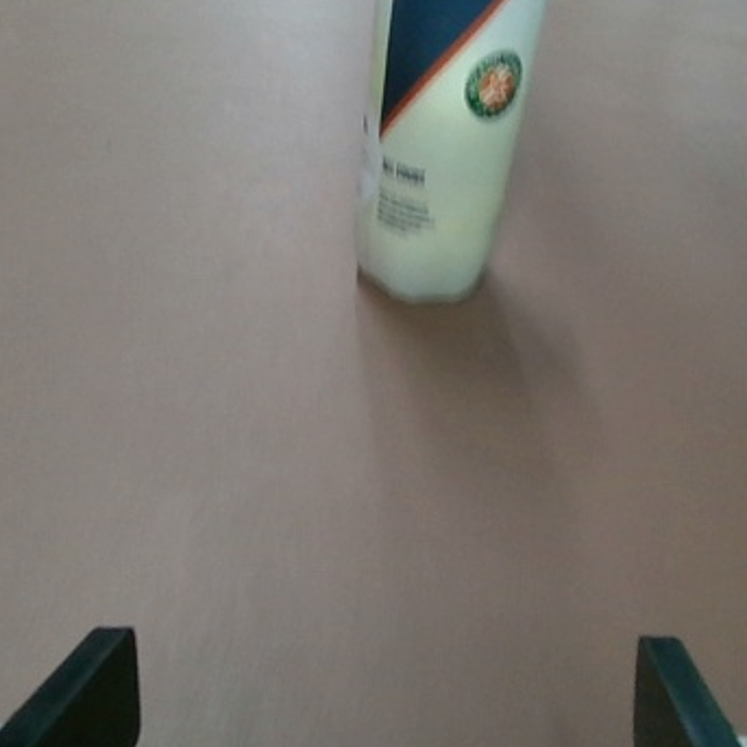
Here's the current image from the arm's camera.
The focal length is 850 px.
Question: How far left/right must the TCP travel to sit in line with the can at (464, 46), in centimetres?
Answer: Right 2.0 cm.

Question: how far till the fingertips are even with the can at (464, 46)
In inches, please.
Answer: 7.6 in.

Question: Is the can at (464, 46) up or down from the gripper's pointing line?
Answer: Up.

